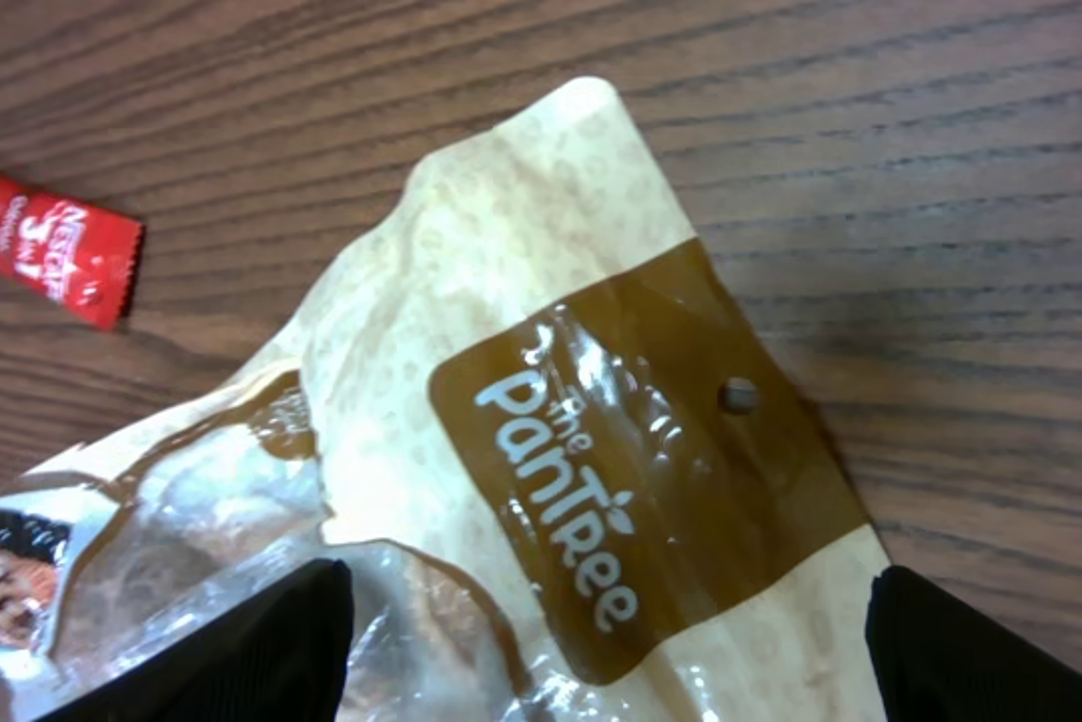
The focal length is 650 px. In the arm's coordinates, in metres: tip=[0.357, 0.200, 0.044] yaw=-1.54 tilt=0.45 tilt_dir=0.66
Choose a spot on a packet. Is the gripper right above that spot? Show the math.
Packet: pixel (57, 243)
Going straight down, the gripper lands at: (659, 530)
Offset right in the picture ≈ -0.183 m
Offset up in the picture ≈ 0.061 m
Picture right, in the arm's axes = (cos(yaw), sin(yaw)) = (cos(-1.54), sin(-1.54)) = (0.031, -1.000)
Picture up, in the arm's axes = (-sin(yaw), cos(yaw)) = (1.000, 0.031)
Move = offset right × picture right + offset up × picture up = -0.183 × (0.031, -1.000) + 0.061 × (1.000, 0.031) = (0.055, 0.185) m
Goal = tip + move = (0.357, 0.200) + (0.055, 0.185) = (0.412, 0.385) m
Length of the move = √(0.055² + 0.185²) = 0.193 m
Lined up (within 0.02 m)? 0.193 ≥ 0.02, so no
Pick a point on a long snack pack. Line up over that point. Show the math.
Long snack pack: pixel (515, 408)
Going straight down, the gripper lands at: (659, 530)
Offset right in the picture ≈ -0.028 m
Offset up in the picture ≈ 0.022 m
Picture right, in the arm's axes = (cos(yaw), sin(yaw)) = (cos(-1.54), sin(-1.54)) = (0.031, -1.000)
Picture up, in the arm's axes = (-sin(yaw), cos(yaw)) = (1.000, 0.031)
Move = offset right × picture right + offset up × picture up = -0.028 × (0.031, -1.000) + 0.022 × (1.000, 0.031) = (0.021, 0.029) m
Goal = tip + move = (0.357, 0.200) + (0.021, 0.029) = (0.378, 0.229) m
Length of the move = √(0.021² + 0.029²) = 0.036 m
Lined up to begin with (within 0.02 m)? 0.036 ≥ 0.02, so no
